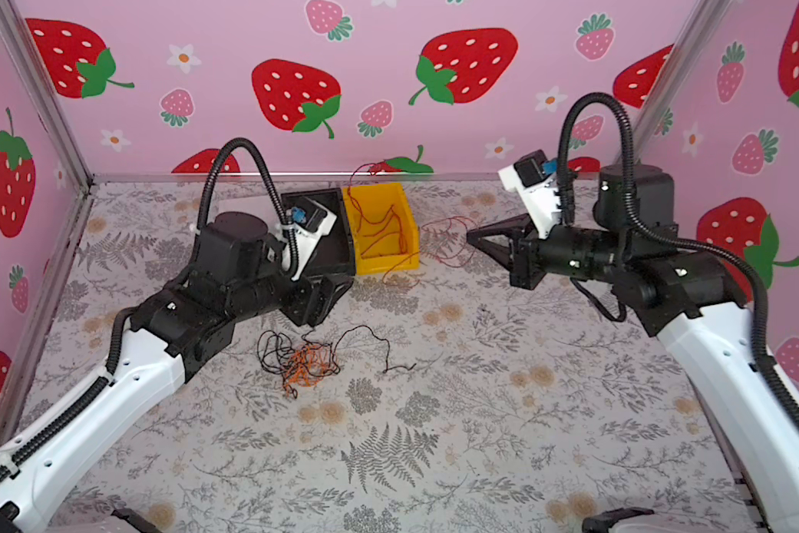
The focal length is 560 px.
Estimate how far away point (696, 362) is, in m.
0.484
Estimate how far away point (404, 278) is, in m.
1.071
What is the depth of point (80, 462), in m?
0.452
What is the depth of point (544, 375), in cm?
94.3
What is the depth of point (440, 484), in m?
0.834
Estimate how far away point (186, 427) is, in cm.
89.0
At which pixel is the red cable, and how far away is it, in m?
(373, 223), 1.144 m
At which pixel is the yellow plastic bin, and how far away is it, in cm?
(384, 233), 110.2 cm
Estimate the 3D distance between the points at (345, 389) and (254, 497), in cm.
21.6
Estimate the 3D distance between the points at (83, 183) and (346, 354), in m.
0.711
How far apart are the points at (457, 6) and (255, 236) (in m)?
0.641
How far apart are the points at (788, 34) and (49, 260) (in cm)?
132.1
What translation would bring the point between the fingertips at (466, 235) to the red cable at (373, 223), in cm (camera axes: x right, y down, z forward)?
-7.9, -2.2, 43.0
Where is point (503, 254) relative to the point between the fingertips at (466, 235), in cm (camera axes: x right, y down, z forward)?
3.8, 2.3, -2.8
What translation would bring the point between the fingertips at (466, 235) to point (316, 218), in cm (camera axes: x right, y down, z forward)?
-19.0, -2.0, -7.6
